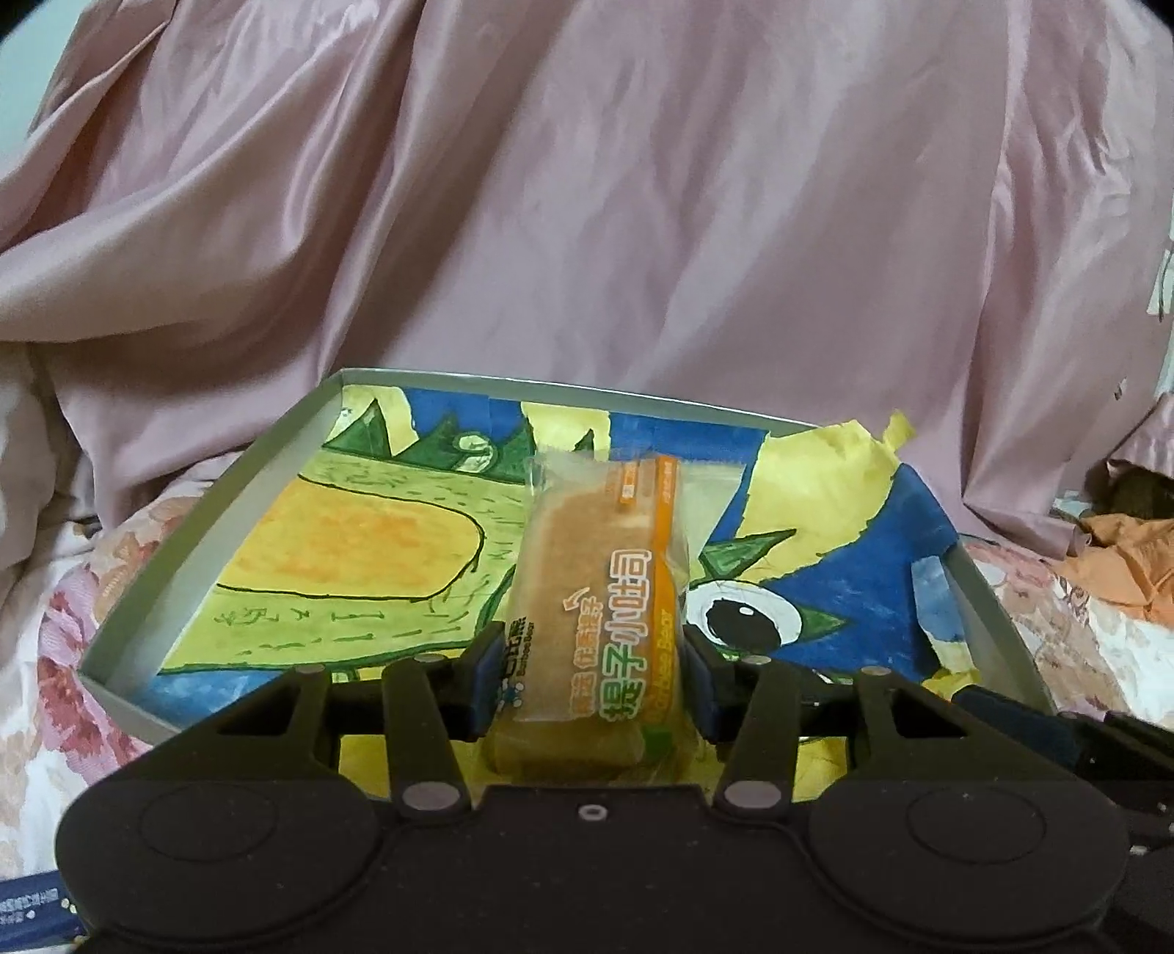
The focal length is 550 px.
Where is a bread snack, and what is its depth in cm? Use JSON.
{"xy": [593, 707], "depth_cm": 11.6}
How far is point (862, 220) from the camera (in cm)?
34.7
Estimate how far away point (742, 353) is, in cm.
41.5
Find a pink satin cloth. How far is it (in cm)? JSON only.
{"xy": [808, 210], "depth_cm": 33.9}
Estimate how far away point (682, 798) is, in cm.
6.0
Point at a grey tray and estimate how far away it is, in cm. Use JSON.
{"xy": [140, 630], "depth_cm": 14.7}
